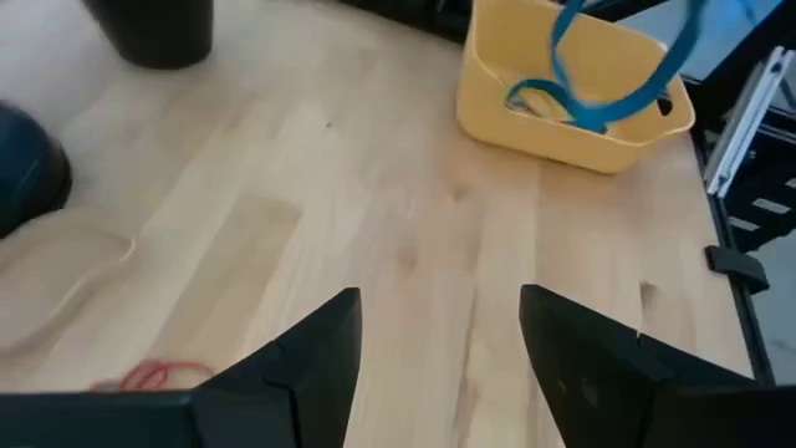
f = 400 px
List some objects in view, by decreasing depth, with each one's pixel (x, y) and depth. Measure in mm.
1. yellow plastic basket: [506, 44]; 422 mm
2. black cup: [149, 34]; 316 mm
3. dark blue round object: [35, 179]; 248 mm
4. red string: [149, 375]; 227 mm

